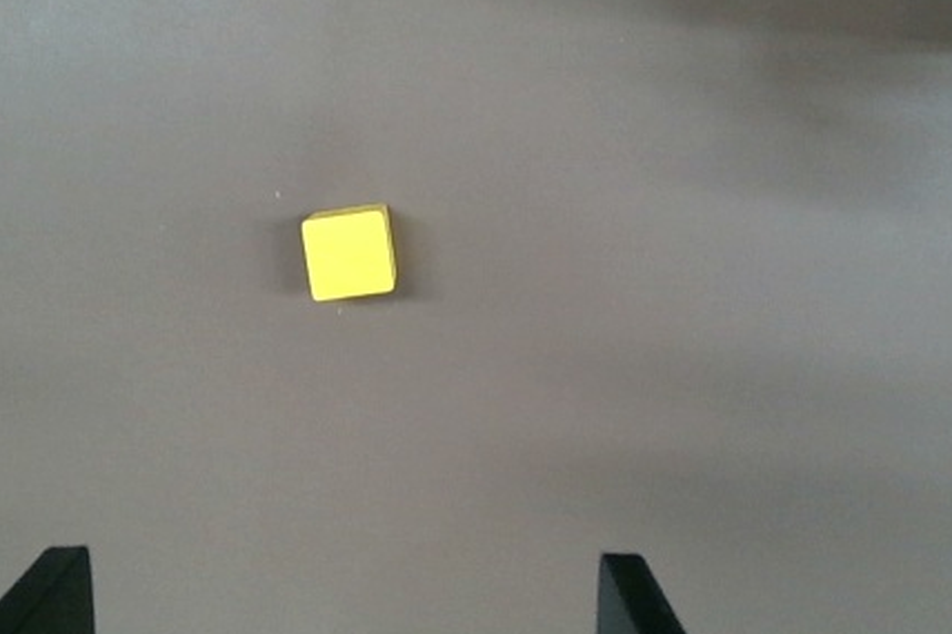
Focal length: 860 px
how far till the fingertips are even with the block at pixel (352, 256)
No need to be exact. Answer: It's 14 in.
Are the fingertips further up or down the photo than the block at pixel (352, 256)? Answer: In the photo, the fingertips appear further down.
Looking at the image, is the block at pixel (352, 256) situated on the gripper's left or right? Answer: The answer is left.
